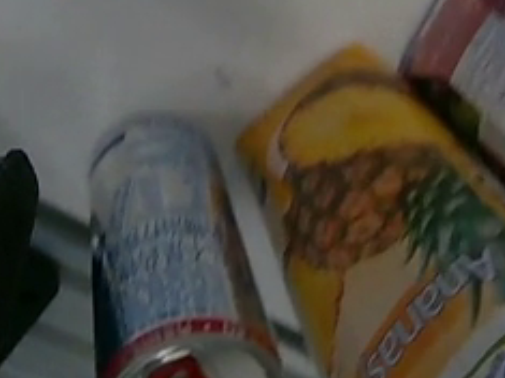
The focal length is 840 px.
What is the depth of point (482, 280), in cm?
20.6
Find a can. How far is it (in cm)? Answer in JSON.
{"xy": [188, 364], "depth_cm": 22.3}
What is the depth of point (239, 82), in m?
0.34
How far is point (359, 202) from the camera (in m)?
0.26
